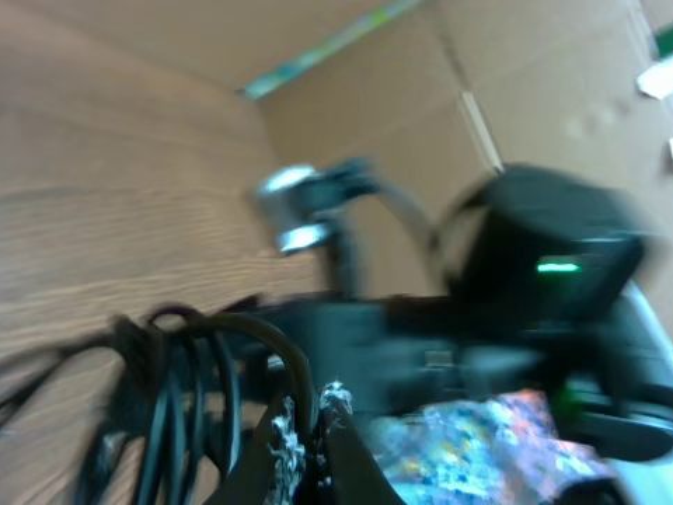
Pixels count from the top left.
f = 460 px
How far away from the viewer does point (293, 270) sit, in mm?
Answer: around 954 millimetres
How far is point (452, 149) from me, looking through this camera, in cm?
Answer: around 96.2 centimetres
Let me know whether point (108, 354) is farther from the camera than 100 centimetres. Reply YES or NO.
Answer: NO
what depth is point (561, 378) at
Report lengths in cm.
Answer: around 24.0 centimetres
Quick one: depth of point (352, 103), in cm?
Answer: around 102.8 centimetres
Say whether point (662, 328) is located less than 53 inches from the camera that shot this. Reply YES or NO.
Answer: YES
